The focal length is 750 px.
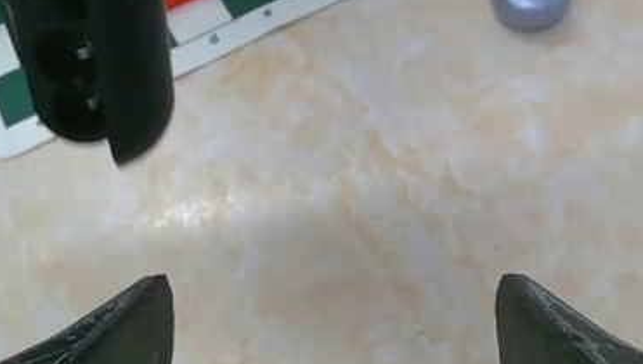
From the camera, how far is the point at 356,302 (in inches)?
15.24

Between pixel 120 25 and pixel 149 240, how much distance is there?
0.838 feet

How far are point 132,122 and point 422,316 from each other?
239mm

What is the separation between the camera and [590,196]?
405 mm

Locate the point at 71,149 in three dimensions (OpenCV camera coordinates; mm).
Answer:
(-142, -18, 436)

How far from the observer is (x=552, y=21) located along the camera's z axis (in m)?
0.444

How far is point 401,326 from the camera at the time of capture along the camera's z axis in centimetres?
38.0

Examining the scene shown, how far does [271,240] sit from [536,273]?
0.141 metres

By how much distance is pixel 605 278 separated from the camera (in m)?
0.385

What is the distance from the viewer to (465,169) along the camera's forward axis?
16.43 inches

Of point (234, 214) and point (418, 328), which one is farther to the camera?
point (234, 214)

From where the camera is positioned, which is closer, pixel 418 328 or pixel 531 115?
pixel 418 328

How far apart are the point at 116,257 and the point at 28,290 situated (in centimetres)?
4.8

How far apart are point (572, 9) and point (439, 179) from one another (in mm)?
148

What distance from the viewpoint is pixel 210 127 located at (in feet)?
1.436

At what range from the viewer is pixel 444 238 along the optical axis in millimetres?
400

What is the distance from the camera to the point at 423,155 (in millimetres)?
422

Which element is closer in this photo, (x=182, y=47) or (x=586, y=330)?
(x=586, y=330)

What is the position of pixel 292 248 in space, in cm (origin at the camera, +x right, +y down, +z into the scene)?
(-1.5, 3.6, 40.2)

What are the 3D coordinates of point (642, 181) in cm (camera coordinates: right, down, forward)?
(17.8, 0.0, 40.8)

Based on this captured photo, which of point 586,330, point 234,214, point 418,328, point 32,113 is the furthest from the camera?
point 32,113

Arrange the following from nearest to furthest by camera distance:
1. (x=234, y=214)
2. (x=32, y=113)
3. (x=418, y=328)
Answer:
(x=418, y=328)
(x=234, y=214)
(x=32, y=113)

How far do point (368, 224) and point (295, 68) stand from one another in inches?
4.33
